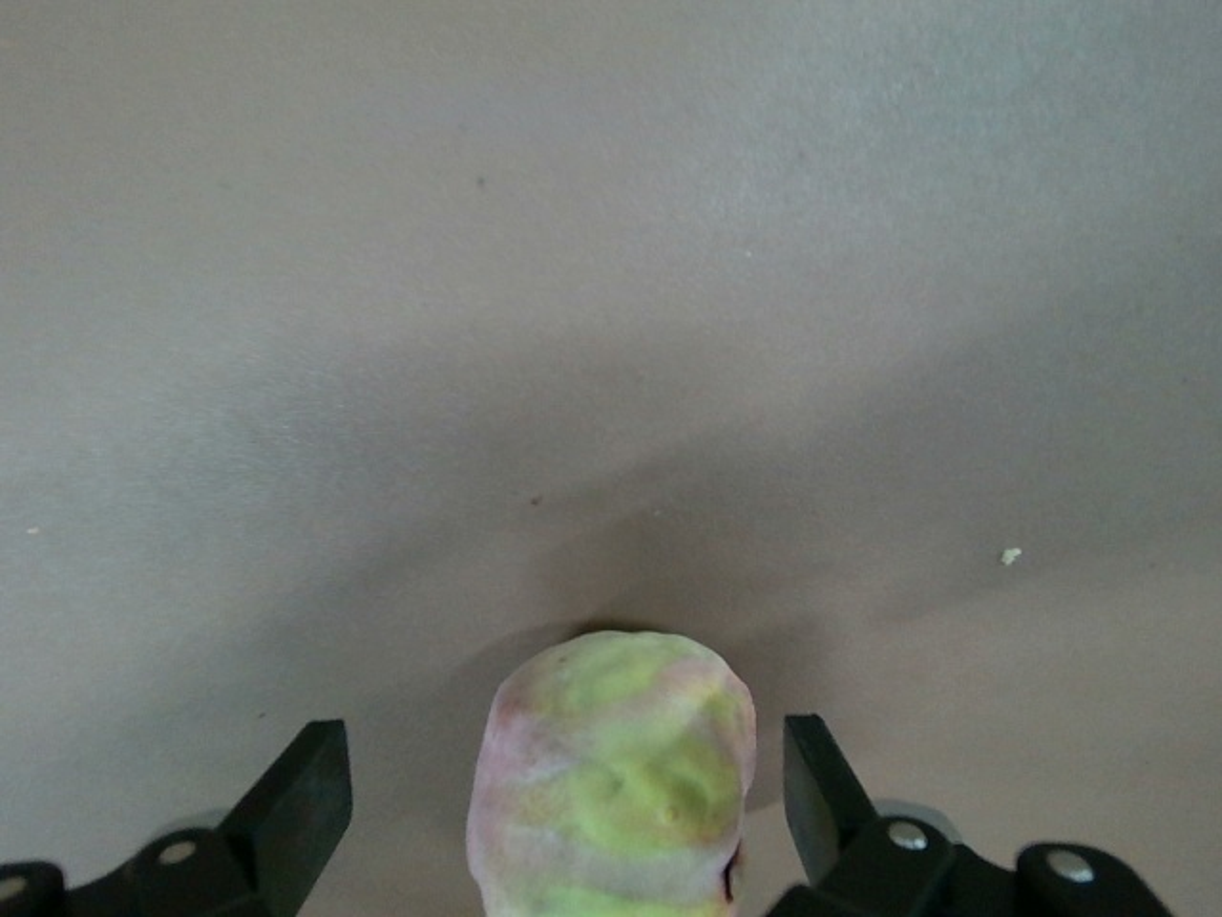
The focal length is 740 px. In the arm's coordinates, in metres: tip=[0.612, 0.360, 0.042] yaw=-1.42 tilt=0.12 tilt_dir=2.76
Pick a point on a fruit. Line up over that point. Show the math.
Fruit: pixel (611, 782)
Going straight down, the gripper lands at: (567, 730)
Error right in the image ≈ 0.011 m
Error up in the image ≈ -0.003 m
Image right, in the arm's axes = (cos(yaw), sin(yaw)) = (cos(-1.42), sin(-1.42)) = (0.150, -0.989)
Image up, in the arm's axes = (-sin(yaw), cos(yaw)) = (0.989, 0.150)
Move = error right × image right + error up × image up = 0.011 × (0.150, -0.989) + (-0.003) × (0.989, 0.150) = (-0.001, -0.011) m
Goal = tip + move = (0.612, 0.360) + (-0.001, -0.011) = (0.611, 0.349) m
Distance to move = √((-0.001)² + (-0.011)²) = 0.011 m
Lined up before moving (within 0.02 m)? 0.011 < 0.02, so yes
